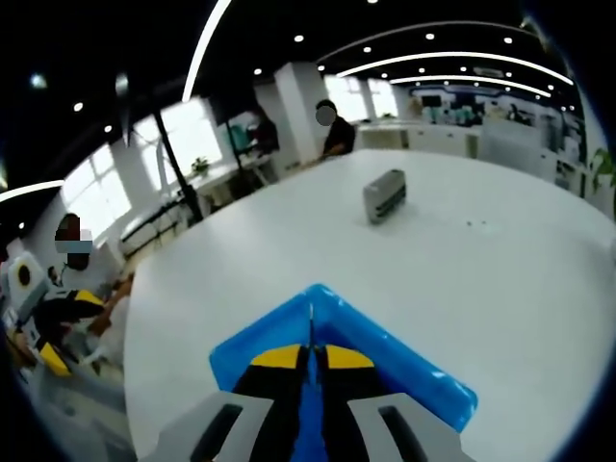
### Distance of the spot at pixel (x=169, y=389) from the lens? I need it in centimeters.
15.3

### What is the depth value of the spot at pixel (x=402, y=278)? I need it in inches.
9.1

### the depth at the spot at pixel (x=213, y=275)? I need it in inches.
13.4

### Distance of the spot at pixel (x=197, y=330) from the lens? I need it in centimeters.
23.3

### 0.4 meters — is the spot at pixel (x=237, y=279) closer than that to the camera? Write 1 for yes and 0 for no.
1

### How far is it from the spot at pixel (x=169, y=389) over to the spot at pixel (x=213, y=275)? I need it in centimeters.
22.2

